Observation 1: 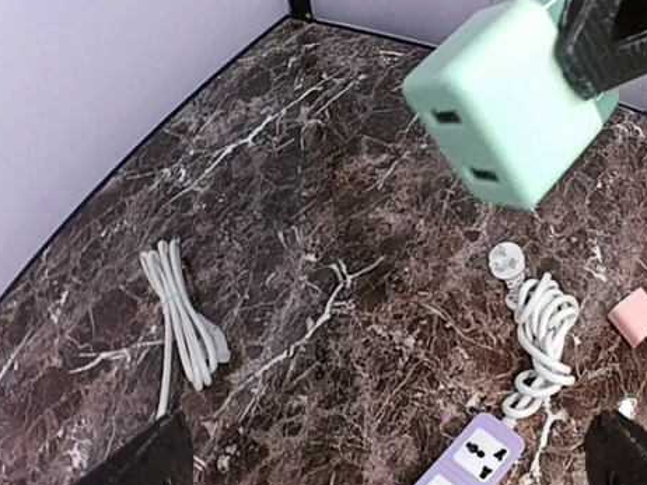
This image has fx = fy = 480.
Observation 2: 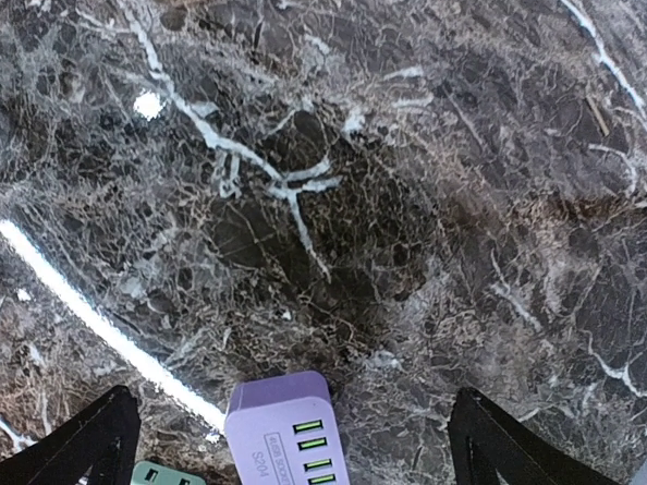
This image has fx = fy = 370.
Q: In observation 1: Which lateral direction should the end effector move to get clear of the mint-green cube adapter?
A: Left.
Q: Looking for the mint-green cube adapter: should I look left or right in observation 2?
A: Left.
